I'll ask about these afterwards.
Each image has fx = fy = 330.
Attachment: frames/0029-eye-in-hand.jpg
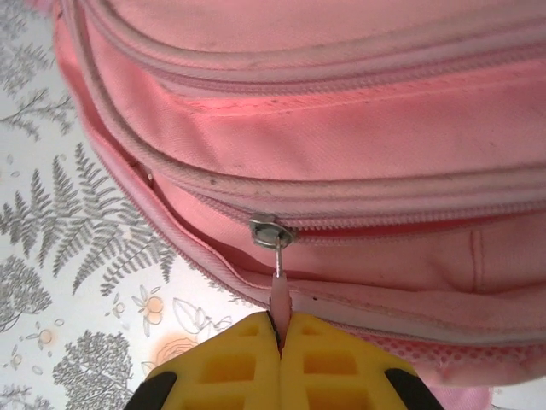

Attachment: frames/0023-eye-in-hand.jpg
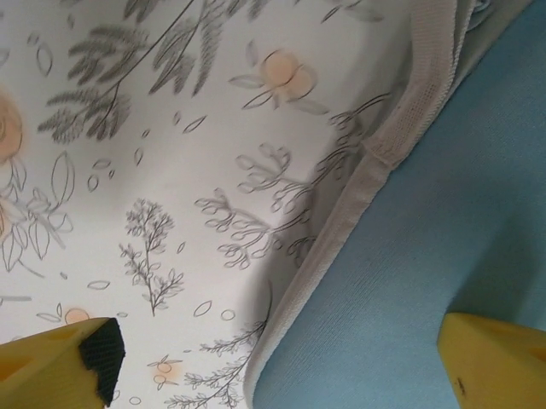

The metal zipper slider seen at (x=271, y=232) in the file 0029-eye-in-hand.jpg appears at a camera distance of 105mm.
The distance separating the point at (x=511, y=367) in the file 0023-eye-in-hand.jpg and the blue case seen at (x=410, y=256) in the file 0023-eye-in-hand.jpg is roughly 34mm.
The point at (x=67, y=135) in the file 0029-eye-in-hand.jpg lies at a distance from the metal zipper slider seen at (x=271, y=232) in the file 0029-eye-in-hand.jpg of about 200mm.
